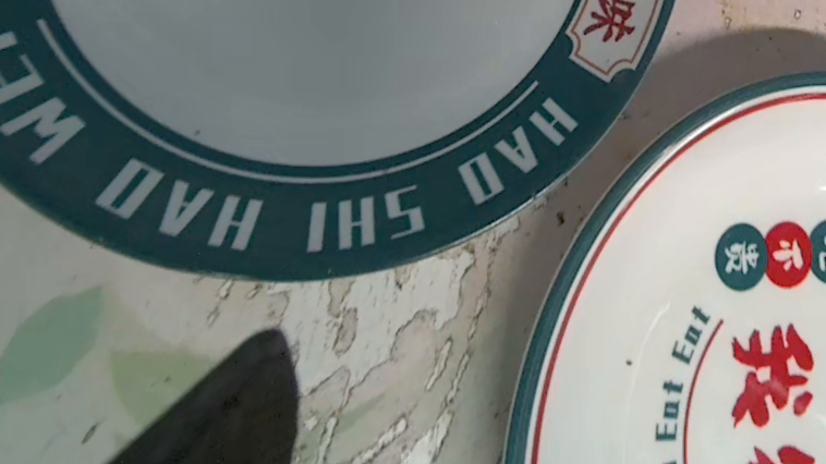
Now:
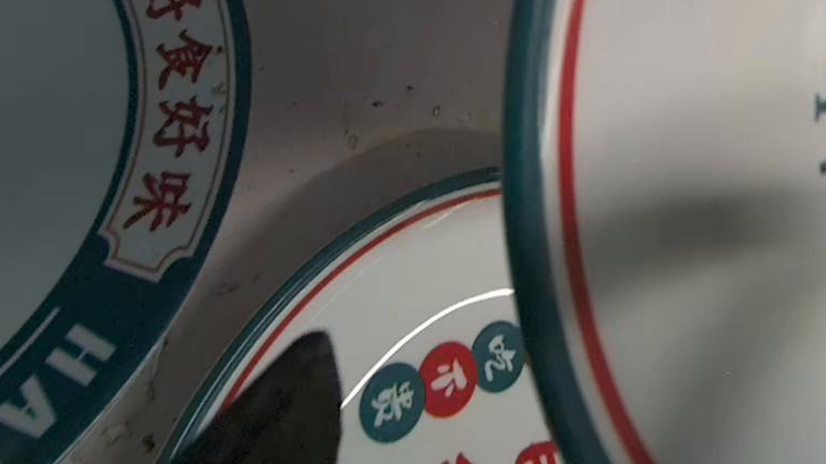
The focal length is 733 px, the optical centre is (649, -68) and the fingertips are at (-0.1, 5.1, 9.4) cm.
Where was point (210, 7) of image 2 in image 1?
out of view
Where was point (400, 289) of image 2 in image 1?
[759, 160]
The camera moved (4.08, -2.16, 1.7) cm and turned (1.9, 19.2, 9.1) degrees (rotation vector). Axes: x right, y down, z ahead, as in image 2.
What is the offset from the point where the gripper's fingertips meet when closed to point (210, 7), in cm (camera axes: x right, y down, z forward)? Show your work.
Match in image 1: out of view, so can't triangulate
Estimated depth: about 18.4 cm
Right of the camera: about -11.0 cm
Down from the camera: about 1.7 cm
Offset = (right, down, depth) - fingertips = (-11.0, 1.7, 18.4) - (-0.1, 5.1, 9.4) = (-10.9, -3.4, 9.0) cm
Between the fingers? no
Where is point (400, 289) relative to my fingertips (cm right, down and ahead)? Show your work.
Match in image 1: (759, 160)
Lens distortion: small
Without the rotation = (759, 160) rotated by (-1.9, -19.2, -9.1) degrees = (549, 186)
Shift in x = 549 - 400 = 149 px
Pixels from centre = 549 - 649 = -100 px
Depth = (focal length * move right - pixels from centre * move ahead) / shift = (733 * 4.08 - (-100) * 1.7) / 149 = (2990.64 - (-170)) / 149 = 3160.64 / 149 = 21.2 cm
Right of the camera: about -7.1 cm
Down from the camera: about 9.5 cm
Offset = (right, down, depth) - fingertips = (-7.1, 9.5, 21.2) - (-0.1, 5.1, 9.4) = (-7.0, 4.4, 11.8) cm
Between the fingers? no
